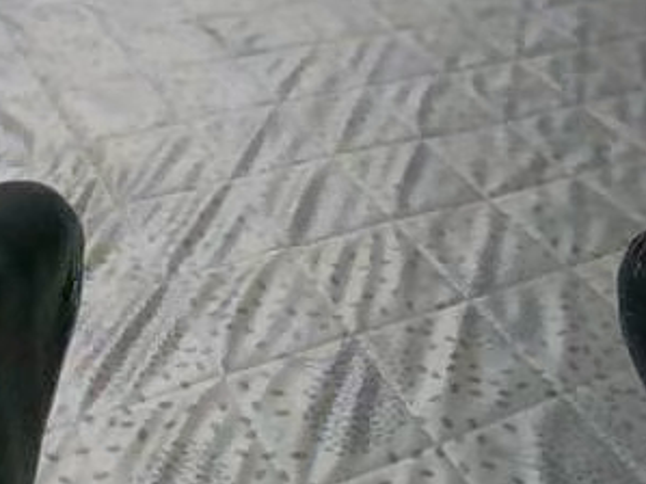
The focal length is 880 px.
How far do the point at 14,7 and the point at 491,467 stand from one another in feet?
2.361

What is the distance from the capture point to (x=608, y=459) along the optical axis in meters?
0.554

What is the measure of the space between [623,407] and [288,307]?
0.235m

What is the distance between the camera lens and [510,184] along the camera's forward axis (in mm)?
761

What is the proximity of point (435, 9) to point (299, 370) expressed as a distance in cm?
57.7

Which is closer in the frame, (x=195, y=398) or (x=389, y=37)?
(x=195, y=398)

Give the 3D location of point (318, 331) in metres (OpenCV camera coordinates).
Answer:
(-0.004, 0.062, 0.611)

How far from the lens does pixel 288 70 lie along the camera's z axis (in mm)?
878

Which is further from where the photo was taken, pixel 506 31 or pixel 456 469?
pixel 506 31

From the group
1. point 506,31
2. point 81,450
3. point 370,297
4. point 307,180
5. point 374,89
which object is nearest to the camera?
point 81,450

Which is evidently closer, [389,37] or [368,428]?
[368,428]

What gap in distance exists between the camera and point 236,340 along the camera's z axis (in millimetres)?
599

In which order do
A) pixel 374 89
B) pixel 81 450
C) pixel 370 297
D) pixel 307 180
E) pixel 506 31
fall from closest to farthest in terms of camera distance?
pixel 81 450 → pixel 370 297 → pixel 307 180 → pixel 374 89 → pixel 506 31

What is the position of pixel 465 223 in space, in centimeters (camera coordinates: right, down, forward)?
(11.6, -1.5, 71.7)

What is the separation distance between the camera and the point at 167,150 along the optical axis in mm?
758

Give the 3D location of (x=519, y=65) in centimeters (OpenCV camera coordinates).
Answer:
(20.8, -18.8, 92.4)

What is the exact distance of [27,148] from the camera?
0.748 m

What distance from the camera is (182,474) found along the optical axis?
517 millimetres

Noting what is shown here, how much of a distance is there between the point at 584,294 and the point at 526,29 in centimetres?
43.4

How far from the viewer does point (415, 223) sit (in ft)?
2.332

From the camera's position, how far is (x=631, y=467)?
21.66 inches

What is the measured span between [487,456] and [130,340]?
244 mm

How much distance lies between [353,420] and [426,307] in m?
0.118
